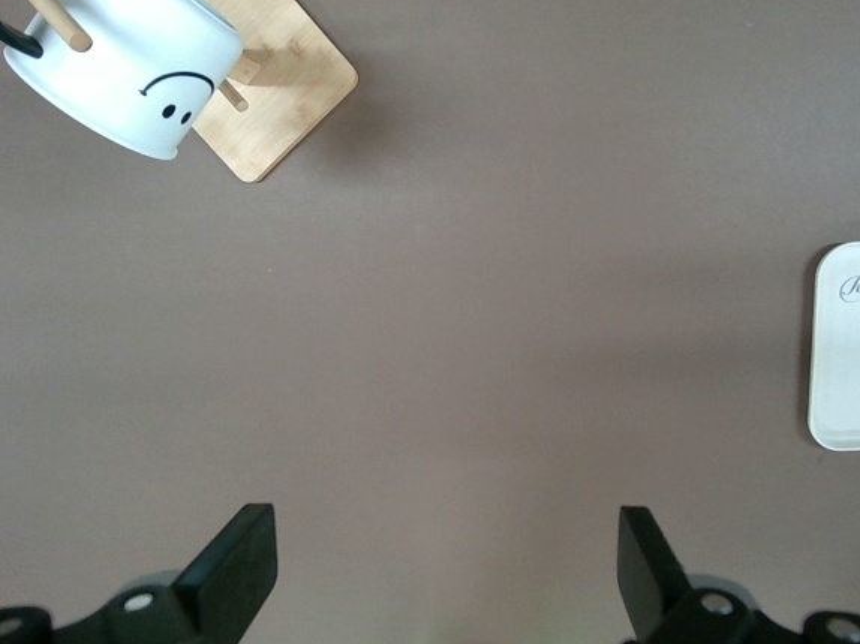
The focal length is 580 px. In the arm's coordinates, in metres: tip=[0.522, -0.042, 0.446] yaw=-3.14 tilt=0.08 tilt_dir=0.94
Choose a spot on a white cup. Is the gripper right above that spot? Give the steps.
White cup: at (165, 50)
Where the gripper would land: (496, 309)
Gap right in the image ≈ -0.168 m
Gap up in the image ≈ 0.184 m
Image right, in the arm's axes = (cos(yaw), sin(yaw)) = (cos(-3.14), sin(-3.14)) = (-1.000, -0.002)
Image up, in the arm's axes = (-sin(yaw), cos(yaw)) = (0.002, -1.000)
Move = gap right × image right + gap up × image up = -0.168 × (-1.000, -0.002) + 0.184 × (0.002, -1.000) = (0.168, -0.184) m
Target = tip + move = (0.522, -0.042) + (0.168, -0.184) = (0.690, -0.226) m
Length of the move = √(0.168² + (-0.184)²) = 0.249 m
Lined up (within 0.02 m)? 0.249 ≥ 0.02, so no
